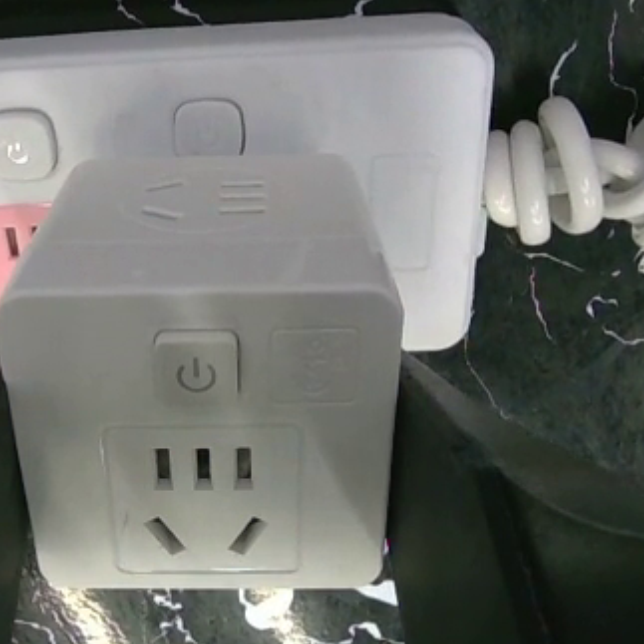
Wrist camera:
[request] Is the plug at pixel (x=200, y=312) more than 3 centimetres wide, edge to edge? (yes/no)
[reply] Yes
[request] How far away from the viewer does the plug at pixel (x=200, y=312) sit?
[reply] Around 0.111 metres.
